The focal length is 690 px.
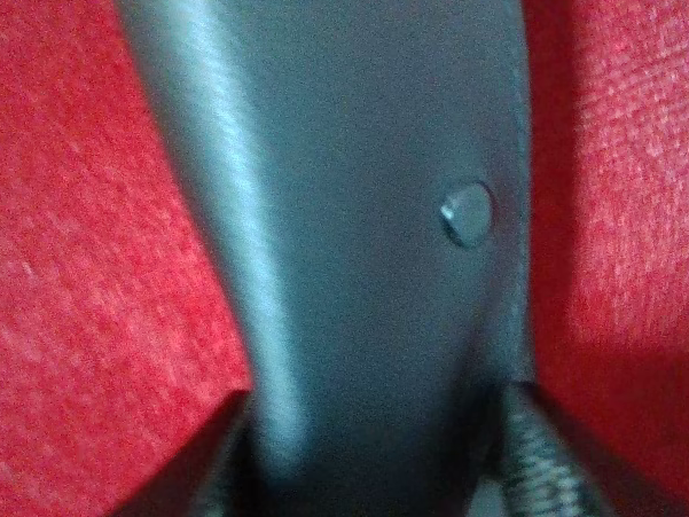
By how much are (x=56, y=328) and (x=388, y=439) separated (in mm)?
85

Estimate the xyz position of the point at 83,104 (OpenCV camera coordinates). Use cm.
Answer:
(-5.2, -3.1, 14.1)

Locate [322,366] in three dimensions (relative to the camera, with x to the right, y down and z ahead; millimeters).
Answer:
(-3, 15, 94)

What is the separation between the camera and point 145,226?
144mm

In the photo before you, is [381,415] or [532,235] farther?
[532,235]

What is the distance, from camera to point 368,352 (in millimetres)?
96

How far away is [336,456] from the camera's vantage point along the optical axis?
98 mm

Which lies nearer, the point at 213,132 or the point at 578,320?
the point at 213,132

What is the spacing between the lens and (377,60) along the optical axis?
88 millimetres

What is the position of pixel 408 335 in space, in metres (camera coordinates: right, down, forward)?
(0.009, 0.011, 0.099)

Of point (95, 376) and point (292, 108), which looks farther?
point (95, 376)

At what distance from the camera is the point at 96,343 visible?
149mm

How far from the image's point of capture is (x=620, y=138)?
13.3cm

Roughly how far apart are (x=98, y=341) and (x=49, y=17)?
0.066 meters

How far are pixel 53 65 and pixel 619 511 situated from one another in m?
0.127

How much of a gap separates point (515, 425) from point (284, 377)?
0.143 ft

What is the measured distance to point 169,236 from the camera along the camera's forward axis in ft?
0.473

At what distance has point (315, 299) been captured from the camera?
0.299ft

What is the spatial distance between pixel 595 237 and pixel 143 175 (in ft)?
0.301

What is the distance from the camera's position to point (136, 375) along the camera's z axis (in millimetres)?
150
